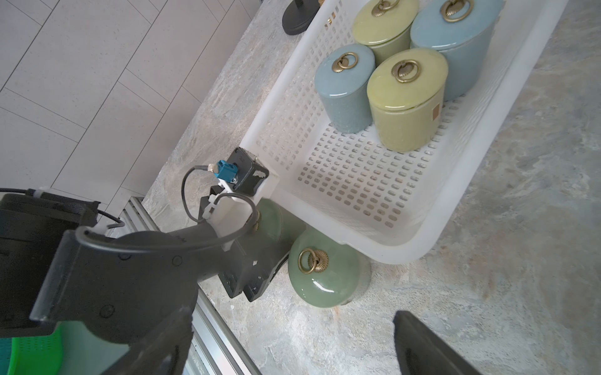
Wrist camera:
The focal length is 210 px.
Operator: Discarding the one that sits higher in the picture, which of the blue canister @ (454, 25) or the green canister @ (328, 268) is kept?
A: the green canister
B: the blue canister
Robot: A
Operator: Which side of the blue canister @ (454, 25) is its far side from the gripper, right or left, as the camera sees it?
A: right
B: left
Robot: A
